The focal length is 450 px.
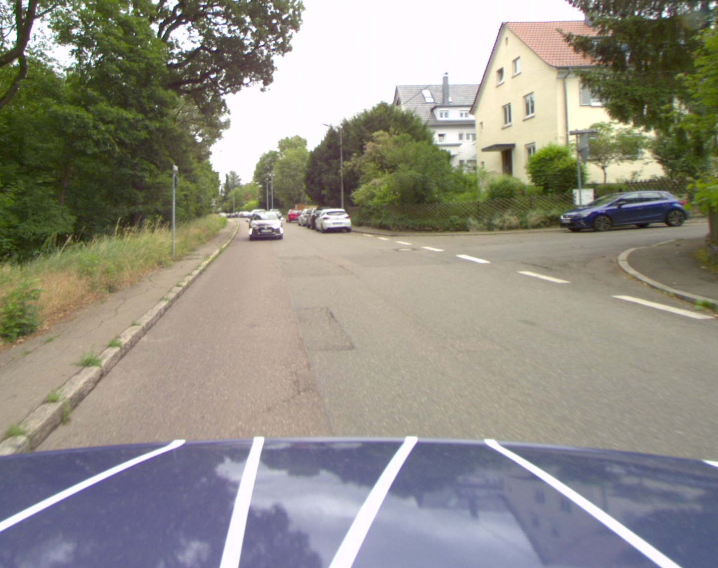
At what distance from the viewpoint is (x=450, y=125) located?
47.8 metres

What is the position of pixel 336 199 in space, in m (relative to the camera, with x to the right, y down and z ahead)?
(-2.13, -7.20, 38.34)

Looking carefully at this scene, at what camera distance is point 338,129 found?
38.8 meters

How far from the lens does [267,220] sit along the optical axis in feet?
73.2

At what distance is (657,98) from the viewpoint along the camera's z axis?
12924 mm

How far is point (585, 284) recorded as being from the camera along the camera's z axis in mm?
9950

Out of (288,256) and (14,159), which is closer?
(288,256)

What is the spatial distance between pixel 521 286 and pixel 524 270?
2214 millimetres

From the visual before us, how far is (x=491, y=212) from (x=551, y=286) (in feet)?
44.1

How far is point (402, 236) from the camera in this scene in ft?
75.3

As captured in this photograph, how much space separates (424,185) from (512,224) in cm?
464

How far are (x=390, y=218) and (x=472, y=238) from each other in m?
6.63

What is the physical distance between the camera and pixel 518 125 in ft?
97.3

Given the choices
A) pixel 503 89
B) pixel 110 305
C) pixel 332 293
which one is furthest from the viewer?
pixel 503 89

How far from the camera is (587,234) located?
18998 mm

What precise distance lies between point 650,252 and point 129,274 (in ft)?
41.2

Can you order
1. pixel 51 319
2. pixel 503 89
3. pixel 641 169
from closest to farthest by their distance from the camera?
pixel 51 319 → pixel 641 169 → pixel 503 89

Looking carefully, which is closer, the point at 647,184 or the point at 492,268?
the point at 492,268

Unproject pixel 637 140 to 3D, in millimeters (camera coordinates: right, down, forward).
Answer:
(12343, -6741, 23153)

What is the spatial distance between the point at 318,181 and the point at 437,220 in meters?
18.9

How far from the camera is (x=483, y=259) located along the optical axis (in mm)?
13312

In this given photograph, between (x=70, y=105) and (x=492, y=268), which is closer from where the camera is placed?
(x=492, y=268)

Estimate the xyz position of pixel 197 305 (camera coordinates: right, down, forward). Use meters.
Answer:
(-2.92, 0.41, 7.80)
